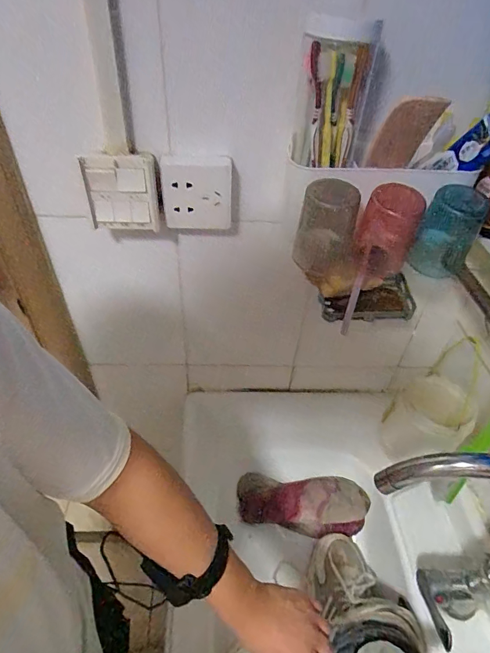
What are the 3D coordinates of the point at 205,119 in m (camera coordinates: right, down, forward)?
(-0.044, -0.229, 0.449)

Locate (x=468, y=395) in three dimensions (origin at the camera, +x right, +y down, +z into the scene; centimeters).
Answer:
(35.2, 10.8, 63.8)

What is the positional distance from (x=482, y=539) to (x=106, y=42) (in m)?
0.79

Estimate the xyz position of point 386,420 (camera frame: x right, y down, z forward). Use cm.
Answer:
(23.1, 15.4, 66.1)

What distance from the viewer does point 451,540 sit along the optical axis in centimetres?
63.9

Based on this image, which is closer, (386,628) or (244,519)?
(386,628)

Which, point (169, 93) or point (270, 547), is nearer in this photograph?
point (169, 93)

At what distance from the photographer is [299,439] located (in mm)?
780

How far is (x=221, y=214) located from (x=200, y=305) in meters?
0.20

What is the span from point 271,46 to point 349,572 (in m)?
0.73

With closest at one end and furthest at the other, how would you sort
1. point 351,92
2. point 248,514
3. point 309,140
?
1. point 351,92
2. point 309,140
3. point 248,514

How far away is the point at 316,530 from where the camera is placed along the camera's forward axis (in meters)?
0.73

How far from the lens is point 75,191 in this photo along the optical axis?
0.48 m

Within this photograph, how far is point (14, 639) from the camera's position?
0.985ft

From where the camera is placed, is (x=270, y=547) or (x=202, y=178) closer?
(x=202, y=178)

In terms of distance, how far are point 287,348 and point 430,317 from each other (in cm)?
24.9

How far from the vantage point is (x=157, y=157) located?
0.47 metres

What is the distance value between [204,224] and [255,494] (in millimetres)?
500

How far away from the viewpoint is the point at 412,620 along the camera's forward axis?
53.7 cm

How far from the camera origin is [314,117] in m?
0.40

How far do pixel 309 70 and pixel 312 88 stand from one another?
0.053ft

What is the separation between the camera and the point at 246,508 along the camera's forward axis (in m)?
0.73

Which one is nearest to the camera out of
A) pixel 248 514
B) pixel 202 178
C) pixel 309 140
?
pixel 309 140
